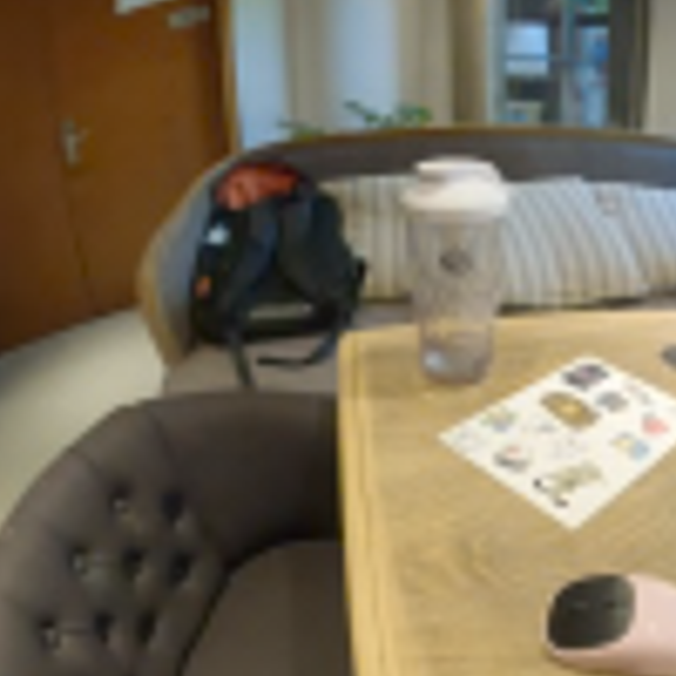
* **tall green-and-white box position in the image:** Not in view.
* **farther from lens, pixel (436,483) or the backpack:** The backpack.
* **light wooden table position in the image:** (476,584)
